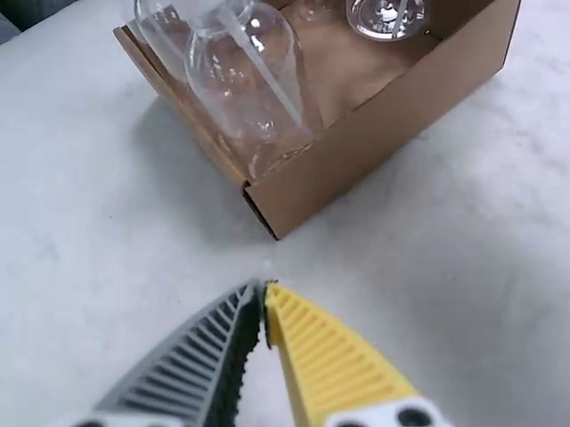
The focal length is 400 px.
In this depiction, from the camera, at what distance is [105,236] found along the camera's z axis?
25.8cm

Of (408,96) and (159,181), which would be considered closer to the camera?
(408,96)

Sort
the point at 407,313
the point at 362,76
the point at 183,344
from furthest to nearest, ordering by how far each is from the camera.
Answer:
1. the point at 362,76
2. the point at 407,313
3. the point at 183,344

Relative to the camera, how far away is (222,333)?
0.102 meters

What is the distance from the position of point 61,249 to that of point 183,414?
0.745ft

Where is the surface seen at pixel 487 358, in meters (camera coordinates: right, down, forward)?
(0.079, 0.056, 0.158)

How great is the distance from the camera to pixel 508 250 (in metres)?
0.174

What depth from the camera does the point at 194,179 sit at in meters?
0.256

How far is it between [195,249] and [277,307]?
0.123 metres

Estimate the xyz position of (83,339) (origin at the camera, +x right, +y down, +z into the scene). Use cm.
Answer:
(-11.4, 7.0, 22.6)

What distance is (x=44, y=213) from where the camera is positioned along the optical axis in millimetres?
285

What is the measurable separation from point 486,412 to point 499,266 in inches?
2.30

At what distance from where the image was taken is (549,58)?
8.49 inches

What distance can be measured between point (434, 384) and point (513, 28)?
7.26 inches

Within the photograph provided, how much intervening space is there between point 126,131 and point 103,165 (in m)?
0.031

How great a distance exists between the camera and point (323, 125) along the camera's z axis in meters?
0.242

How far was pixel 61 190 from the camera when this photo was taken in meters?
0.291

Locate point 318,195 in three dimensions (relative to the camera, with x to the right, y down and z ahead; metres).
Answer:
(0.016, -0.010, 0.204)

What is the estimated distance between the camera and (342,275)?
0.194m

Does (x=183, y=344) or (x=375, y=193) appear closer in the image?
(x=183, y=344)

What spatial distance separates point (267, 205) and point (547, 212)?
12.3 centimetres

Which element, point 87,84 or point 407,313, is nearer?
point 407,313

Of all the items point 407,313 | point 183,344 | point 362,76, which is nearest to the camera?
point 183,344
